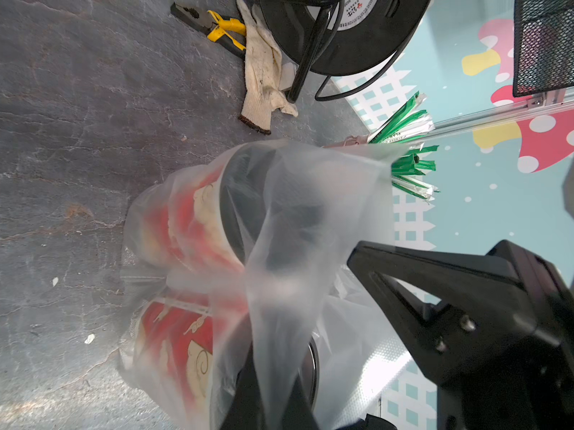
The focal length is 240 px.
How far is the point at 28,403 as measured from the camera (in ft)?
0.58

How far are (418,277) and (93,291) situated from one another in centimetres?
26.8

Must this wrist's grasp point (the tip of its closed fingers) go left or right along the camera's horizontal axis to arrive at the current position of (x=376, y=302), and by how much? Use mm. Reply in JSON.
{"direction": "right", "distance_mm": 64}

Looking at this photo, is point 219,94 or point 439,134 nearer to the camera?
point 219,94

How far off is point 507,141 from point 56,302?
3.321 feet

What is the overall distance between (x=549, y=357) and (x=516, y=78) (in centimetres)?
52.5

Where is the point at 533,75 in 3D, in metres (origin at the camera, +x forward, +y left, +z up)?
(0.445, -0.424, 0.227)

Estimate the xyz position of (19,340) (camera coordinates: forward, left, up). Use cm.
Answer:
(17.5, 21.2, -9.3)

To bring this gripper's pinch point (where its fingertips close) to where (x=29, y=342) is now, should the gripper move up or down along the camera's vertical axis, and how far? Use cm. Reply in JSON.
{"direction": "down", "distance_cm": 4.8}

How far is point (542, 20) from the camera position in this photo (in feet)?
1.47

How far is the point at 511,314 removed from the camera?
0.12m

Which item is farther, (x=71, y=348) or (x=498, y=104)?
(x=498, y=104)

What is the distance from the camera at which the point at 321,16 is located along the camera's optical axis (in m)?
0.33

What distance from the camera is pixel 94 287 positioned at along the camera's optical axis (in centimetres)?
21.4

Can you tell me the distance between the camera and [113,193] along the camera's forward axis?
0.23m

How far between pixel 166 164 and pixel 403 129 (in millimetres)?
456

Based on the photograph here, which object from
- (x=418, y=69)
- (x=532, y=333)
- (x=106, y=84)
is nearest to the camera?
(x=532, y=333)

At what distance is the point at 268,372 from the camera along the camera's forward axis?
7.3 cm

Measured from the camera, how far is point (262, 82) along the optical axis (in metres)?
0.39

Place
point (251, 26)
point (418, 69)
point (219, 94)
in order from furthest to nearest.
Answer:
point (418, 69)
point (251, 26)
point (219, 94)

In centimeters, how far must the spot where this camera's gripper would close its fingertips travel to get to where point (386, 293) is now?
9.0

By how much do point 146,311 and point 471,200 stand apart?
859 mm

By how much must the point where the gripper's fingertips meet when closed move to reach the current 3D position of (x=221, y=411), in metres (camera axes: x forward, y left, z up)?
(0.018, 0.023, -0.040)

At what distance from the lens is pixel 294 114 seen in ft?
1.55

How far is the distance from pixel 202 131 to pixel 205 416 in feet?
0.95

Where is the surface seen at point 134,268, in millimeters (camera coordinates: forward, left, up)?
(241, 161, -53)

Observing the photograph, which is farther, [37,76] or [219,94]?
[219,94]
